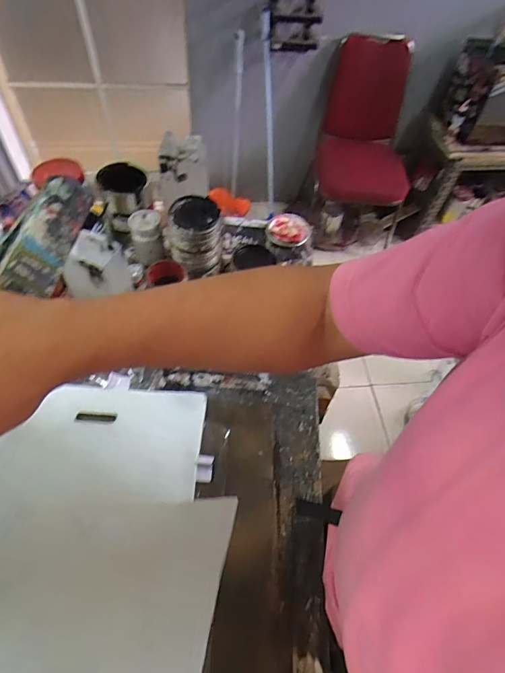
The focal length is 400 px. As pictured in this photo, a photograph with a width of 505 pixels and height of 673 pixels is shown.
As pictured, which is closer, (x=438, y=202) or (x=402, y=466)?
(x=402, y=466)

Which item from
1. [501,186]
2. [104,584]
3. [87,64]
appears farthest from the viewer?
[501,186]

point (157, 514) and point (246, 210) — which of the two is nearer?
point (157, 514)

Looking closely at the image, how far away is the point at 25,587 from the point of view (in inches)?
20.94

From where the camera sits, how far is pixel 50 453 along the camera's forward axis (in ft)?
2.155

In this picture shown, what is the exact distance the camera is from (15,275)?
0.291 metres

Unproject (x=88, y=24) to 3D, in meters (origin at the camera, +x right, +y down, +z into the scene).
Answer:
(-0.708, -1.348, 1.722)

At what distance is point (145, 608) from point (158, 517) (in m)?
0.107

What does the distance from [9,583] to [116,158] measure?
7.493ft

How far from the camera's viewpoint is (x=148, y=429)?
26.95 inches

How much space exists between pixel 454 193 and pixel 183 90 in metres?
1.445

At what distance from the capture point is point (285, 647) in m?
0.541

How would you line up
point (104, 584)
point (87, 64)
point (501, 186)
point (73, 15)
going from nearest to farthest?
point (104, 584) < point (73, 15) < point (87, 64) < point (501, 186)

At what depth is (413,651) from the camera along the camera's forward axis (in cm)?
28.1

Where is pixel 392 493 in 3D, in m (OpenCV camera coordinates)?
(0.114, 0.127, 0.323)

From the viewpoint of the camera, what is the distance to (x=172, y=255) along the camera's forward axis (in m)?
0.857

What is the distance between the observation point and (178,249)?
827 millimetres

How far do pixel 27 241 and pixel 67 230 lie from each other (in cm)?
4.0

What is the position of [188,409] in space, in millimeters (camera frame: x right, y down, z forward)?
(-113, 130, 708)

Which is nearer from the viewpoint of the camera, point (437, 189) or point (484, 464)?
point (484, 464)

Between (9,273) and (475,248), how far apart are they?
0.326 m

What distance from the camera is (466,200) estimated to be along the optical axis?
2114mm

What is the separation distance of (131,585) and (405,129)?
256.1cm
